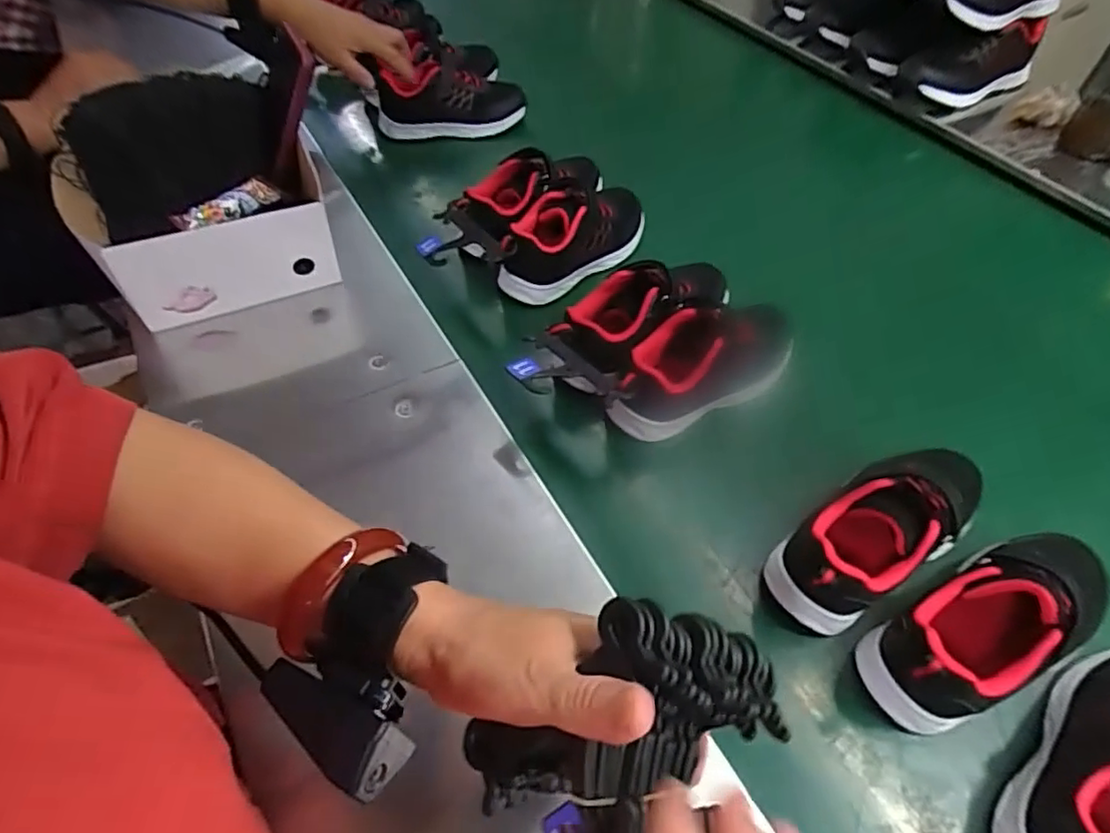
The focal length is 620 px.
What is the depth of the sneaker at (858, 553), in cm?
44.6
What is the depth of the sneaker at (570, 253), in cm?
65.5
